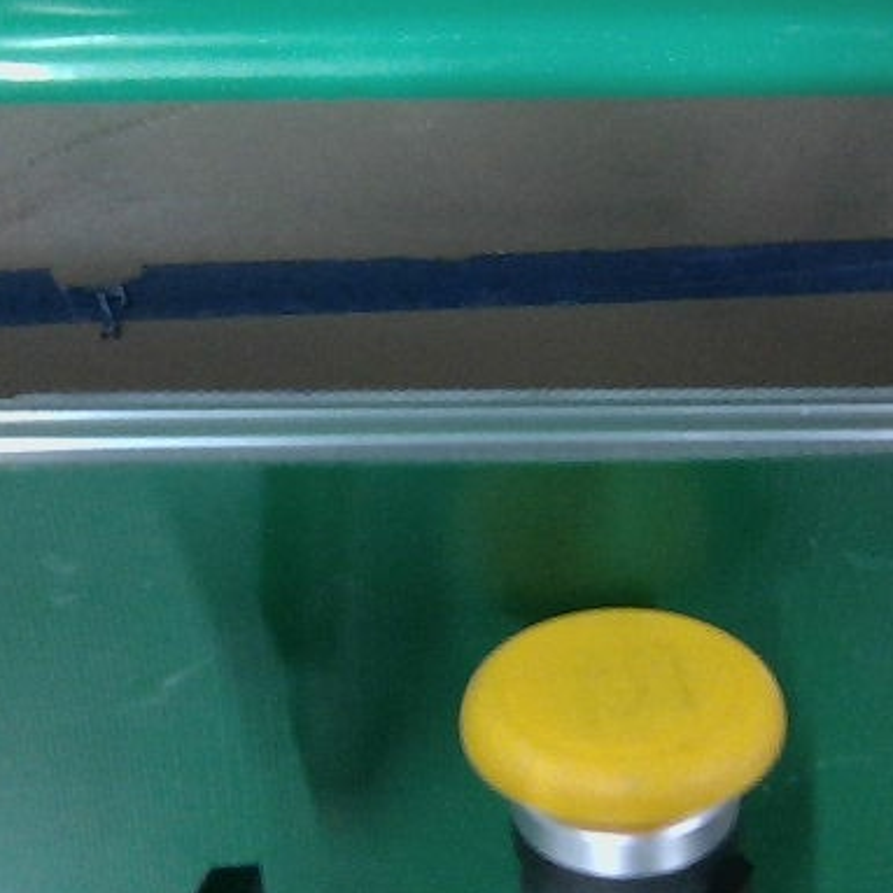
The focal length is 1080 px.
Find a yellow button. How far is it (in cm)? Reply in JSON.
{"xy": [612, 719], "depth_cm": 14.0}
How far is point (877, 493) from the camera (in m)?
0.149
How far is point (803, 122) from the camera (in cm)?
19.6
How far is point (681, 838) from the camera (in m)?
0.139
